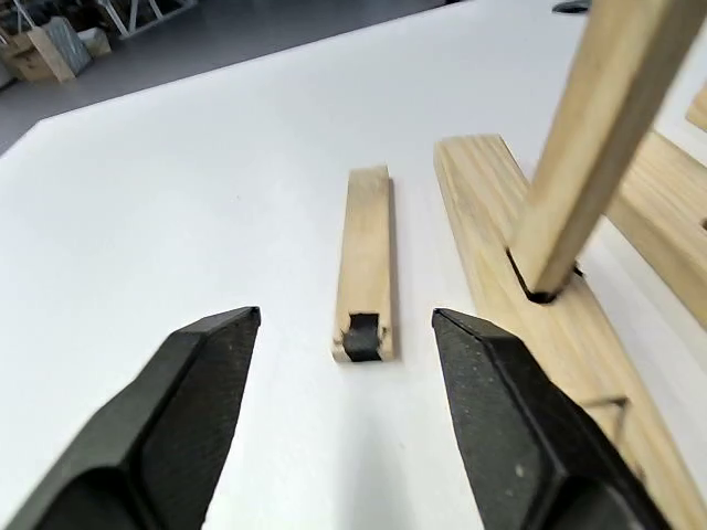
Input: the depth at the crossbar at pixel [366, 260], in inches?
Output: 6.4
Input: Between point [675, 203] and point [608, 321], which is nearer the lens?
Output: point [608, 321]
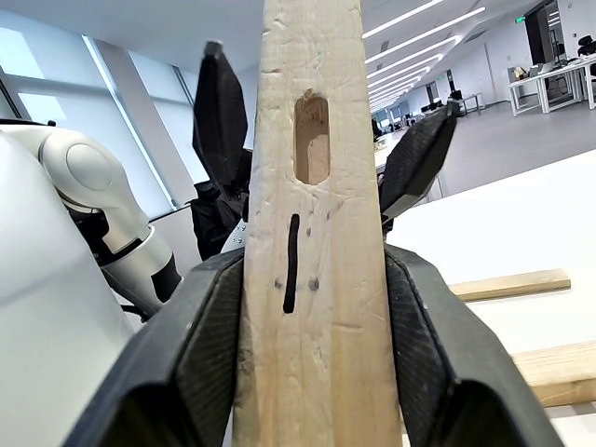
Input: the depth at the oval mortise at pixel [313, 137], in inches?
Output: 3.9
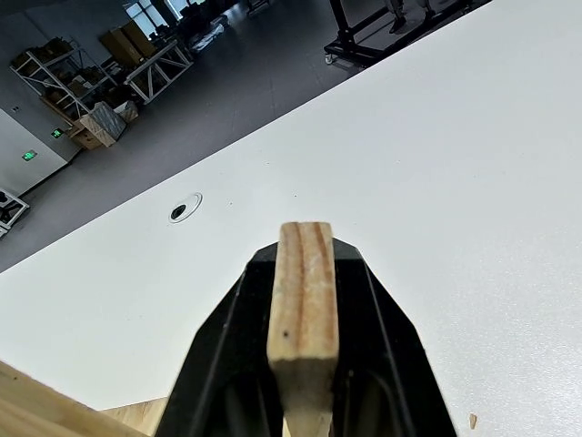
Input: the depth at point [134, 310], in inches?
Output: 10.9
